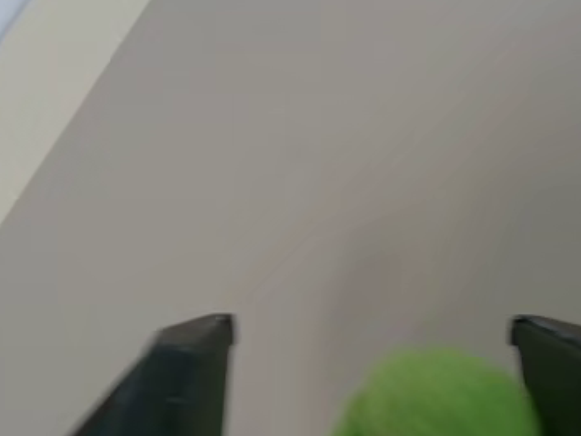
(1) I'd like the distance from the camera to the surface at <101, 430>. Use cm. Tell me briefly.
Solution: Approximately 6.8 cm.
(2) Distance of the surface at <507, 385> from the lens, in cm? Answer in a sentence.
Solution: The camera is 8.8 cm from the surface at <507, 385>.
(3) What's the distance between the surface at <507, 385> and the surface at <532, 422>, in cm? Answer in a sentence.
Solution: It comes to 0.7 cm.
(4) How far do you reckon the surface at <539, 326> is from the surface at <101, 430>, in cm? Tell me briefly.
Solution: Straight line: 6.4 cm.
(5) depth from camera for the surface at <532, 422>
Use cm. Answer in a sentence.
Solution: The camera is 8.3 cm from the surface at <532, 422>.
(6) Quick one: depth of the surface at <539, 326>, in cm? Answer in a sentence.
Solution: It's about 9.6 cm away.
